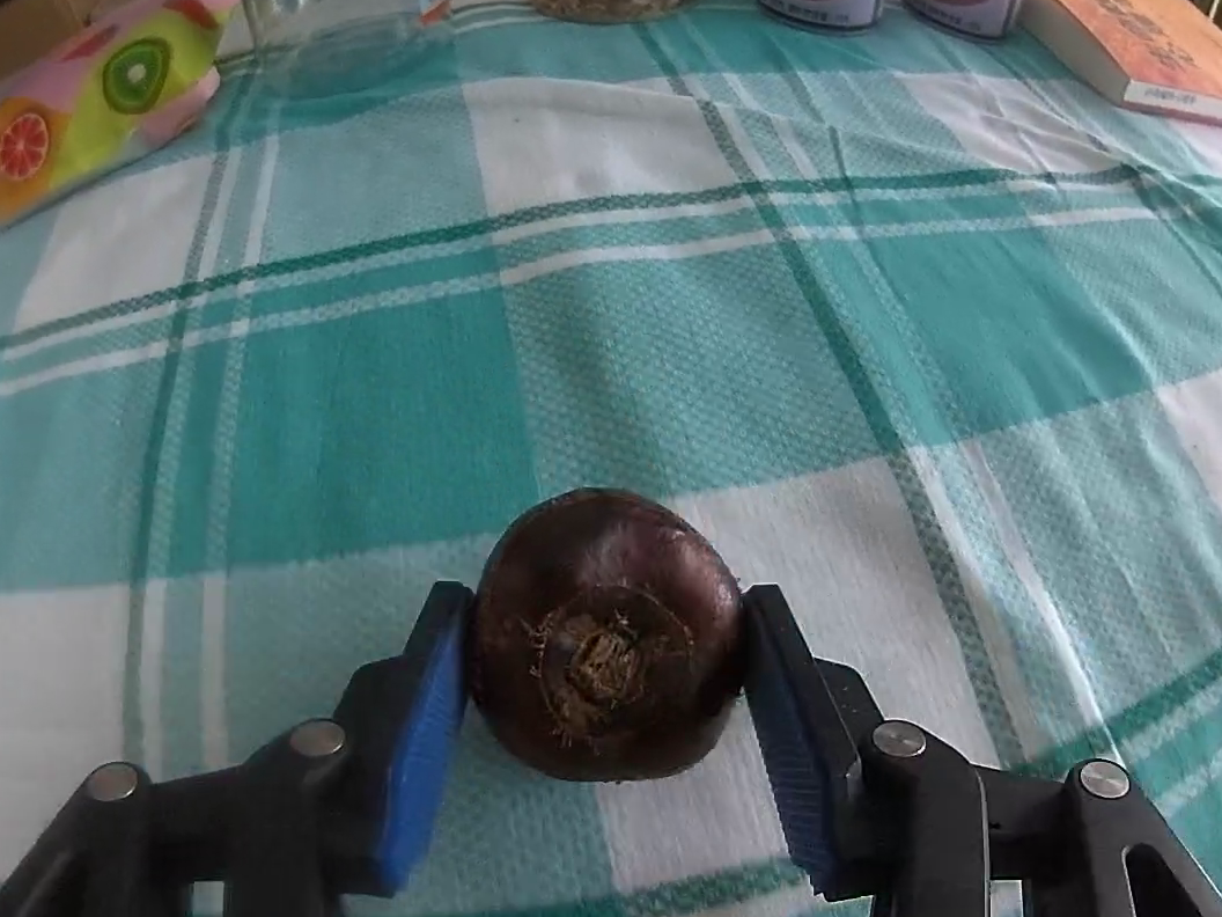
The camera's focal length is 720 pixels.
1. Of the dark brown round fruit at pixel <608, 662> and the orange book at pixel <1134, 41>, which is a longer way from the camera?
The orange book.
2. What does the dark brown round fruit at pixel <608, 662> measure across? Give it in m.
0.041 metres.
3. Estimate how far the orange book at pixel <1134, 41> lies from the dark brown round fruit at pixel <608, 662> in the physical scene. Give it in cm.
40.1 centimetres.
